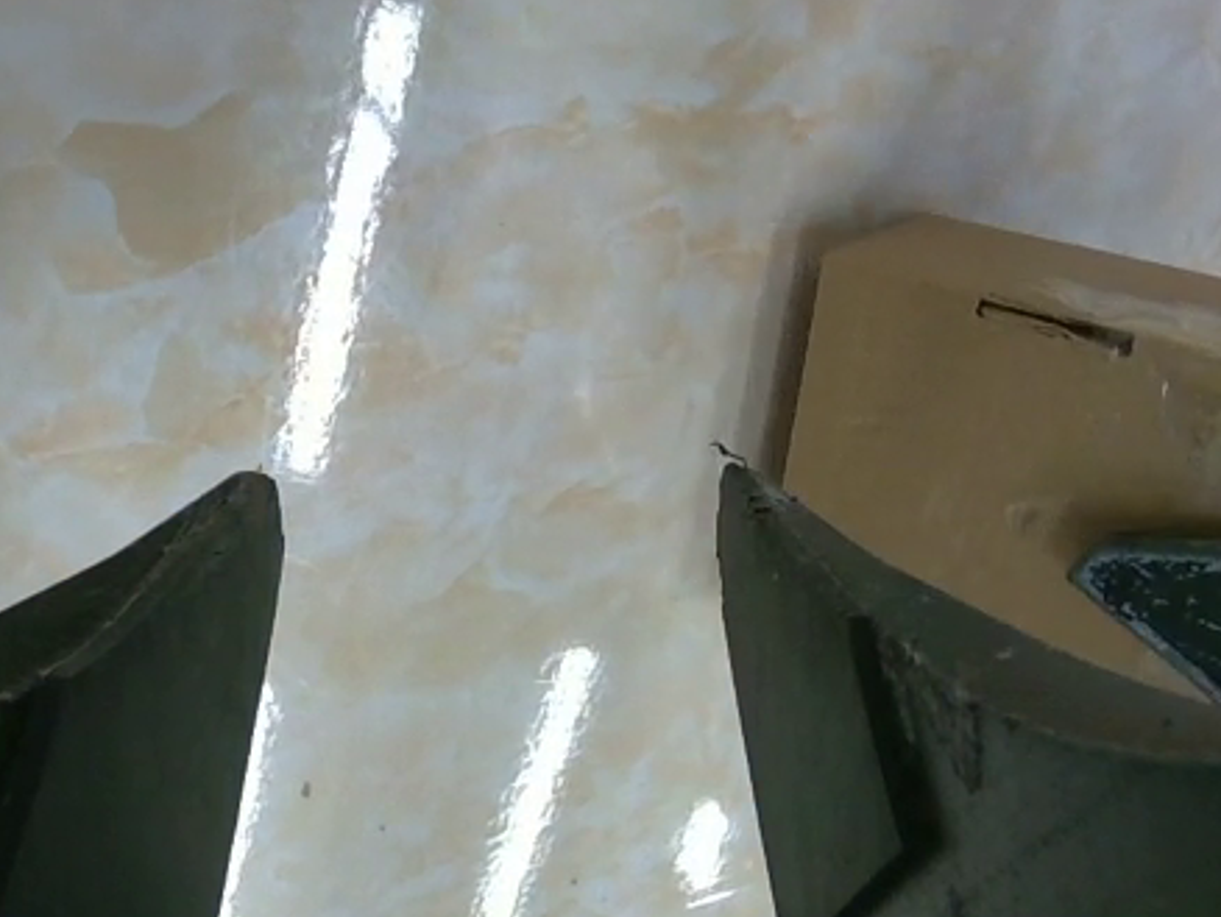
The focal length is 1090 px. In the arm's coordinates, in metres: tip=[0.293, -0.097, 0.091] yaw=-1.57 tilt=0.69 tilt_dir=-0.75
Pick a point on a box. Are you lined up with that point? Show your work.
Box: at (1016, 399)
Spot straight below the gripper: (302, 324)
Offset right in the image ≈ 0.132 m
Offset up in the image ≈ -0.020 m
Image right, in the arm's axes = (cos(yaw), sin(yaw)) = (cos(-1.57), sin(-1.57)) = (0.001, -1.000)
Image up, in the arm's axes = (-sin(yaw), cos(yaw)) = (1.000, 0.001)
Move = offset right · image right + offset up · image up = 0.132 · (0.001, -1.000) + (-0.020) · (1.000, 0.001) = (-0.020, -0.132) m
Target = tip + move = (0.293, -0.097) + (-0.020, -0.132) = (0.273, -0.229) m
Distance to move = √((-0.020)² + (-0.132)²) = 0.134 m
Lined up (within 0.02 m)? 0.134 ≥ 0.02, so no
